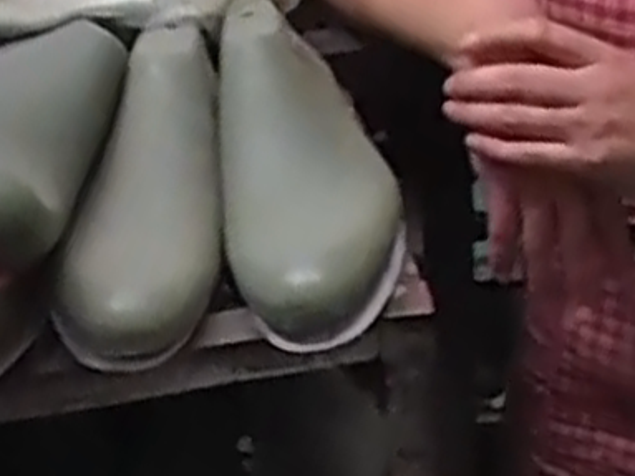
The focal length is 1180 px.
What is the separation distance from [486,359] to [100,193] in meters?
0.430

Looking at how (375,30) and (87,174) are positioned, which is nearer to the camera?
(87,174)

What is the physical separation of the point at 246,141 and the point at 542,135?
0.594 feet

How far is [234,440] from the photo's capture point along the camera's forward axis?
28.89 inches

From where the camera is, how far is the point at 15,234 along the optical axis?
1.668ft

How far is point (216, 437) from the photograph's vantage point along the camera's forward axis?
737 mm

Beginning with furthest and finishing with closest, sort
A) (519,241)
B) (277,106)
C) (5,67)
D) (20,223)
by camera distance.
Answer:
(519,241) → (277,106) → (5,67) → (20,223)

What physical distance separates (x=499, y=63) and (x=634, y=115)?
8.2 centimetres

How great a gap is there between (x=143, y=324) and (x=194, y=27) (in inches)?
9.47

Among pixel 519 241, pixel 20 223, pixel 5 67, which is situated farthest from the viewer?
pixel 519 241

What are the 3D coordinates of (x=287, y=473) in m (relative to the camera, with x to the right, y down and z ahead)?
(-0.019, 0.146, 0.730)

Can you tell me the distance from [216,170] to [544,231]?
0.220 metres

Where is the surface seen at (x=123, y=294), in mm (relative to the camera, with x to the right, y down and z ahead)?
(-91, 26, 551)

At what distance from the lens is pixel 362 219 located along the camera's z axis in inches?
22.74

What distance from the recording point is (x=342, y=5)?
0.800 m

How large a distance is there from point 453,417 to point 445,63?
14.26 inches

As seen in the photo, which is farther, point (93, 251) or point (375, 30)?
point (375, 30)

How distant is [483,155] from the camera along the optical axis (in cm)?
70.4

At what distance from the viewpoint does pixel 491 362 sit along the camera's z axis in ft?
3.079

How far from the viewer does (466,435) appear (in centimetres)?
97.7

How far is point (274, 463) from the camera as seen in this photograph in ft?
2.403

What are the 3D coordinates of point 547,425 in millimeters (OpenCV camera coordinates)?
(183, 149, 938)
